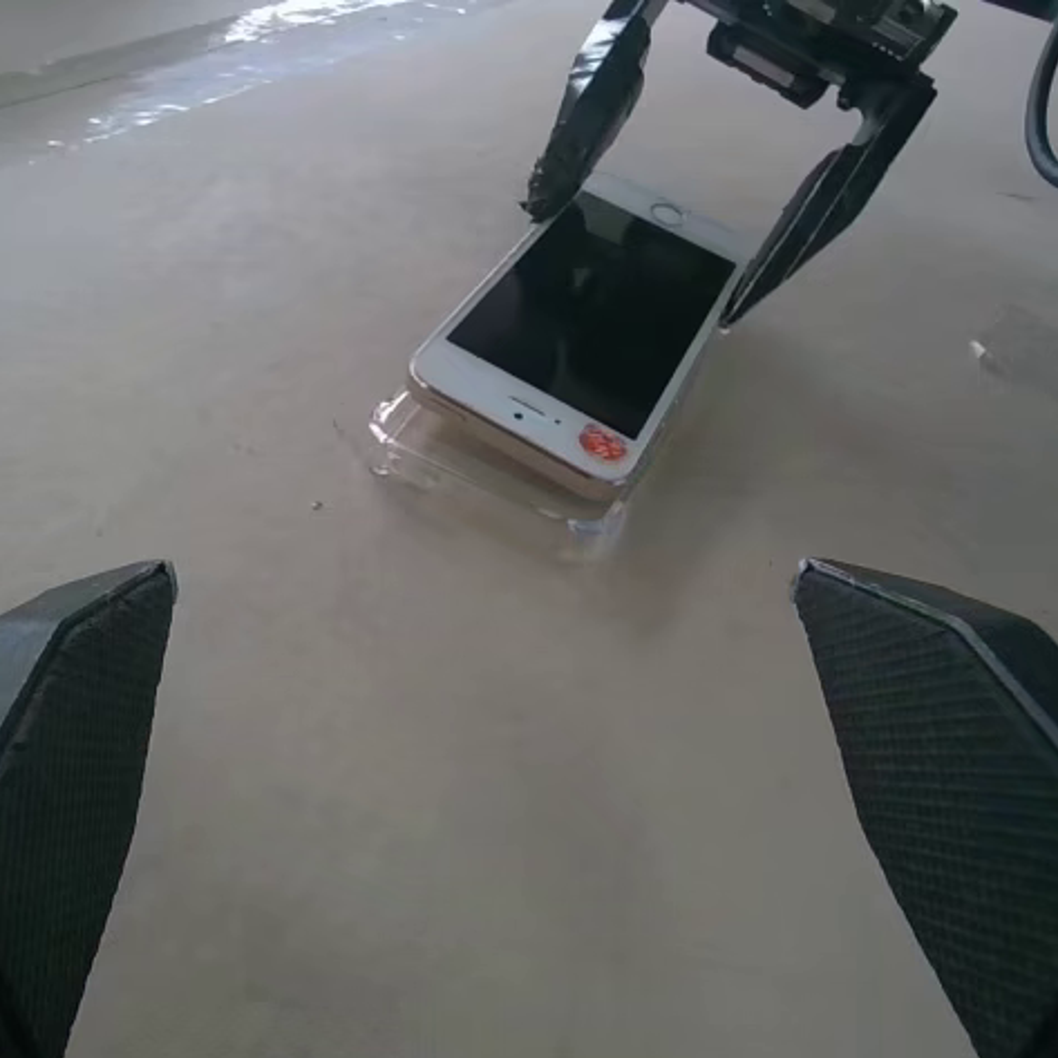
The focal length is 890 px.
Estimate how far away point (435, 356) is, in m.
0.21
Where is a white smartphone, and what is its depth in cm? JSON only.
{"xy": [567, 359], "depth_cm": 21.9}
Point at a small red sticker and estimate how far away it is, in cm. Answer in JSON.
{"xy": [607, 446], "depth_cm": 20.2}
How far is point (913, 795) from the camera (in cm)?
7.8
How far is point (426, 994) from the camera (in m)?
0.12
